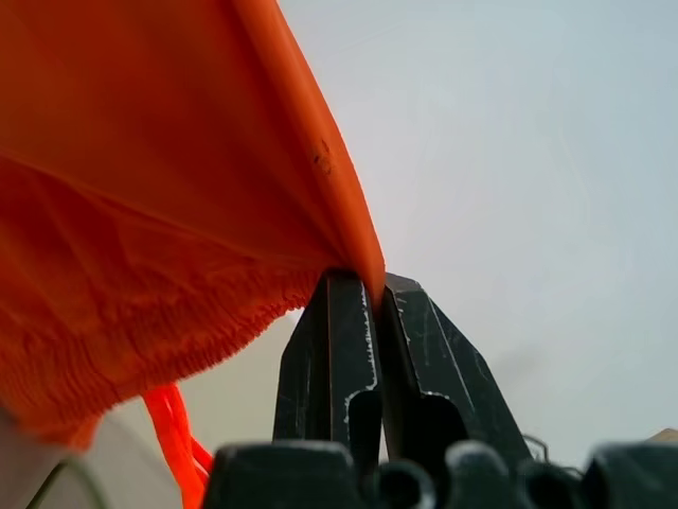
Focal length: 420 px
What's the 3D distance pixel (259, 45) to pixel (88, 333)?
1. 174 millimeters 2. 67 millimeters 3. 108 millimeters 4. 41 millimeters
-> 3
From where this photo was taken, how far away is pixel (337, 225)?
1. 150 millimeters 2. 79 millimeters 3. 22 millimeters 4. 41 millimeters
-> 2
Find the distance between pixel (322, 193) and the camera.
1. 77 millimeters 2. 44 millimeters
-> 1
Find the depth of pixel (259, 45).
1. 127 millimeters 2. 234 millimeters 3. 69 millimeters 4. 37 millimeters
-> 3
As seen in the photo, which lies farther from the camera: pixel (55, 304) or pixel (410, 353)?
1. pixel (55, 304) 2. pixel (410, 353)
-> 1
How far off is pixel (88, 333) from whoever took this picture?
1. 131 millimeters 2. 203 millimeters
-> 1
